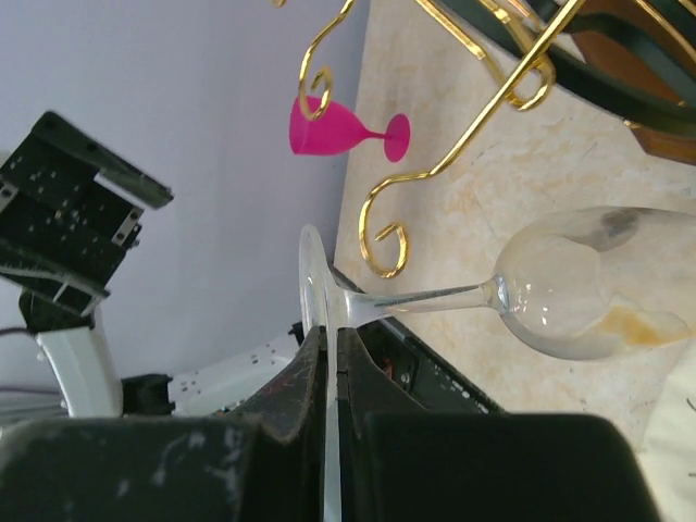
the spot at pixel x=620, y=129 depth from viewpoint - 0.357 m
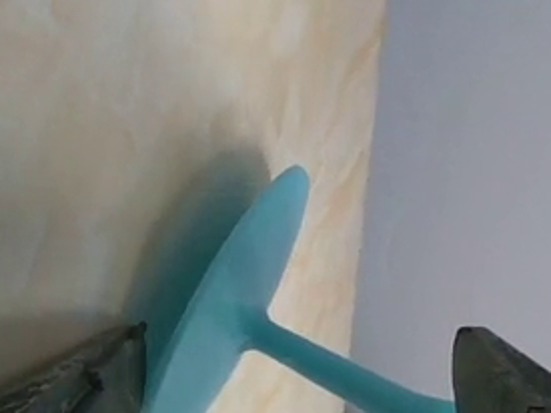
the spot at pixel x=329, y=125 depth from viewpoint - 0.230 m
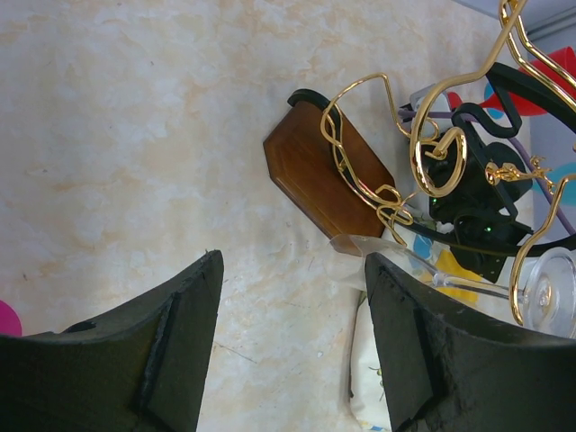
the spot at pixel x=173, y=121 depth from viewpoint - 0.359 m
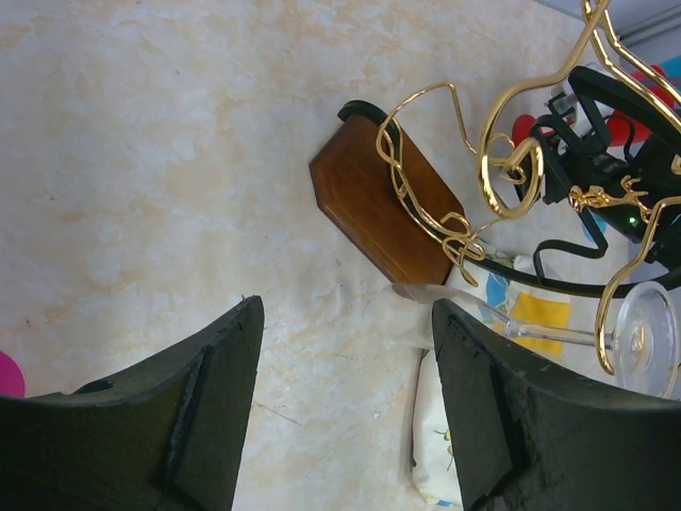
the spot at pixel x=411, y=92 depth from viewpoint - 0.486 m
